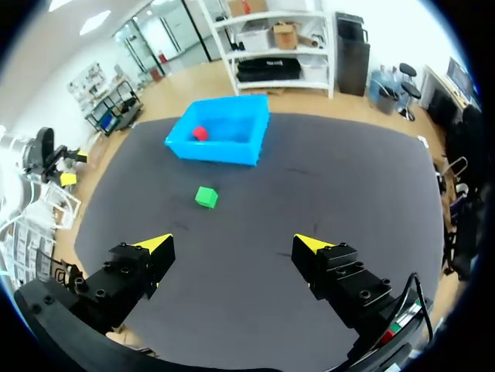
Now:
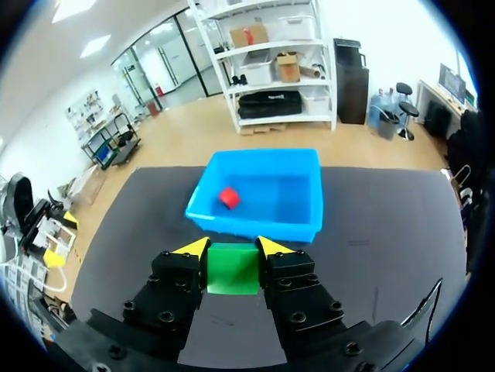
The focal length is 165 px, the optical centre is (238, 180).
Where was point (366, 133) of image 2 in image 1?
[365, 105]
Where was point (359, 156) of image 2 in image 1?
hidden
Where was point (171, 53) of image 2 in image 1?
[173, 22]
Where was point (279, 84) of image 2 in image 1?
[277, 51]
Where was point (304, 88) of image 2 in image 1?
[302, 56]
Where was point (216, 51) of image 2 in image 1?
[217, 20]
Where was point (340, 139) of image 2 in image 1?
[337, 106]
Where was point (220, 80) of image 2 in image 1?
[219, 46]
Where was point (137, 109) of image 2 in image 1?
[140, 76]
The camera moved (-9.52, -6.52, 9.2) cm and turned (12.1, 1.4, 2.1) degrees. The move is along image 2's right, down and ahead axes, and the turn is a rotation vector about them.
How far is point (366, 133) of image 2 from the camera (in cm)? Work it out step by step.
Match in image 1: (365, 105)
Lens distortion: too large to triangulate
Depth ≈ 132.5 cm
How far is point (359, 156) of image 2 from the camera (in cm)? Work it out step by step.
Match in image 1: hidden, so can't triangulate
Depth ≈ 117.7 cm
